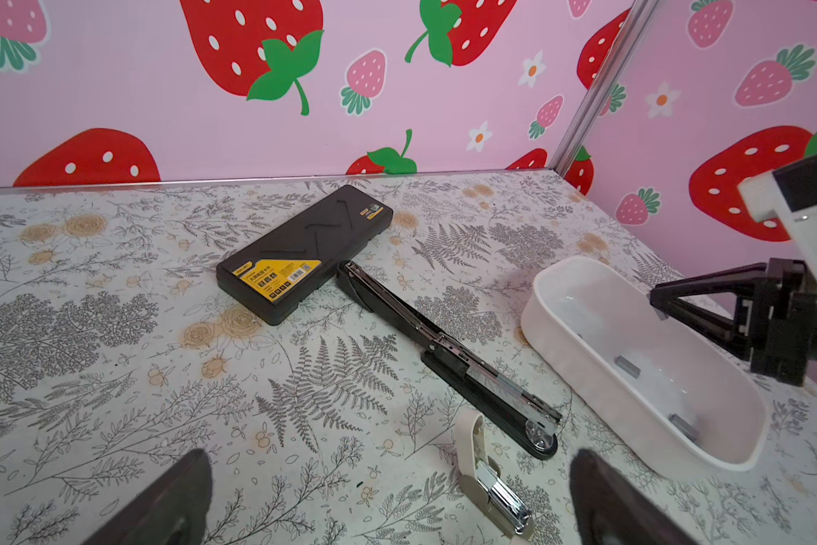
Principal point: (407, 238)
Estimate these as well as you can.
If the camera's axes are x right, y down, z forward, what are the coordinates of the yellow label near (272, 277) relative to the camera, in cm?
(-13.3, 2.0, 40.3)
